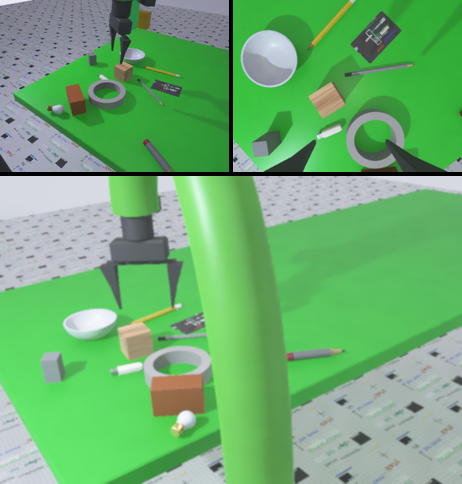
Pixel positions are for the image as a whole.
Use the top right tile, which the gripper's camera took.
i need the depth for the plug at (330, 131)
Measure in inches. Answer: 9 in
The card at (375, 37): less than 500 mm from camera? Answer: yep
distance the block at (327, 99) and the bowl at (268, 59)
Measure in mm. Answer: 142 mm
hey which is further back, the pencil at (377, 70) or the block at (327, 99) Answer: the pencil
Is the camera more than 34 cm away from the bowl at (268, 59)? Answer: nope
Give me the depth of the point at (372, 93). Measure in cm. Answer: 23 cm
